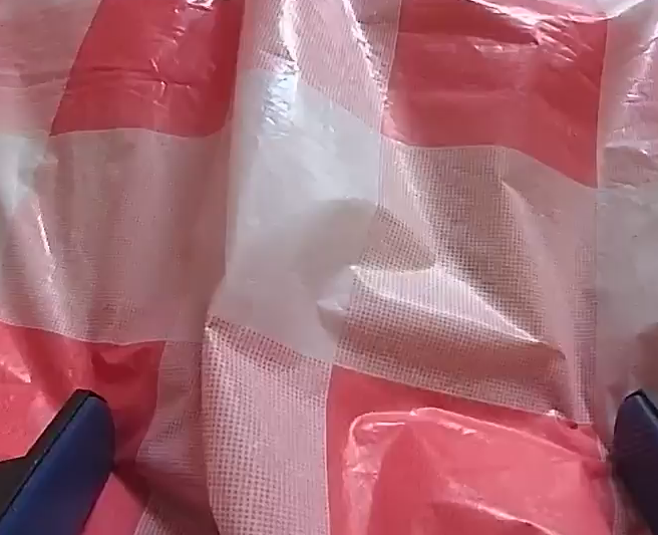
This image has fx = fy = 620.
how far away is pixel x=369, y=480 from the camera in this shot
I need it in centimetres.
Roughly 8.9 centimeters from the viewpoint.
If I'm looking through this camera, how far away is pixel x=512, y=356, in centimetres?
Looks like 11.0 centimeters.
Say the depth of pixel x=581, y=8. I need it in centimetres.
15.6 centimeters from the camera.
Pixel x=21, y=69 — depth, in centimetres?
Looks like 17.1 centimeters.
If you stretched a string from pixel x=370, y=172 straight to pixel x=409, y=98, how long would it be, in centimetres?
Best guess: 2.5 centimeters.
What depth does the camera see pixel x=370, y=172 at, in centimetres?
Roughly 12.6 centimeters from the viewpoint.
